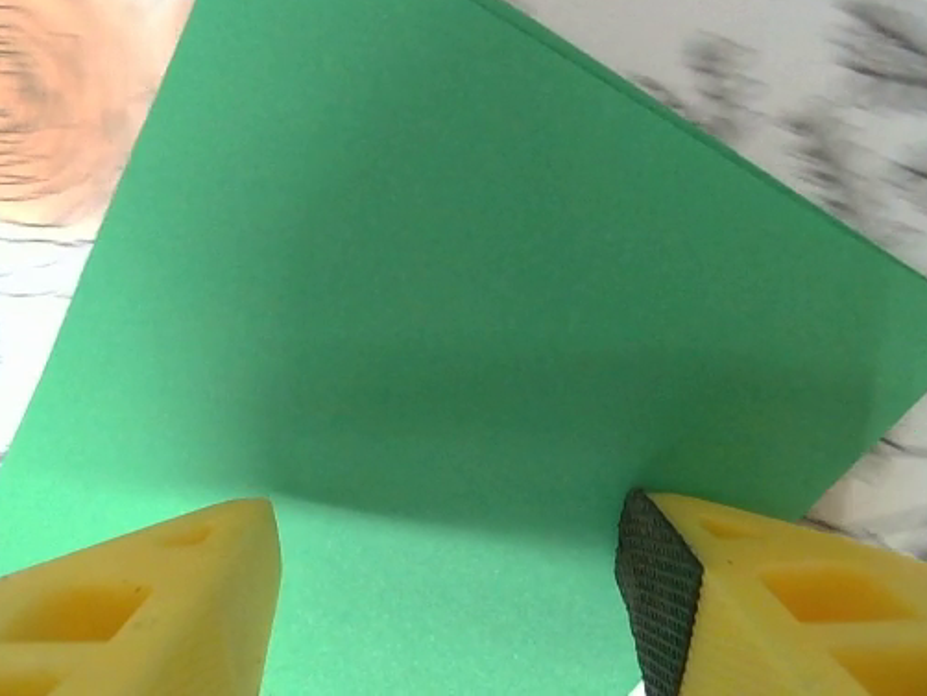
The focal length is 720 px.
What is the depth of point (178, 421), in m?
0.102
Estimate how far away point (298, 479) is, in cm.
10.0
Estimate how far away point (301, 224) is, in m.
0.090
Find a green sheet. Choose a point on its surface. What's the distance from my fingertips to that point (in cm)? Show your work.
Where the fingertips would meet: pixel (455, 527), depth ~ 9.3 cm
Green sheet: pixel (427, 288), depth ~ 8.9 cm
Forward = object depth - fingertip depth = 8.9 - 9.3 = -0.4 cm
Right of the fingertips ~ -0.4 cm
Down from the fingertips ~ -3.1 cm
Distance = sqrt(forward**2 + right**2 + down**2) = sqrt((-0.4)**2 + (-0.4)**2 + (-3.1)**2) = 3.2 cm
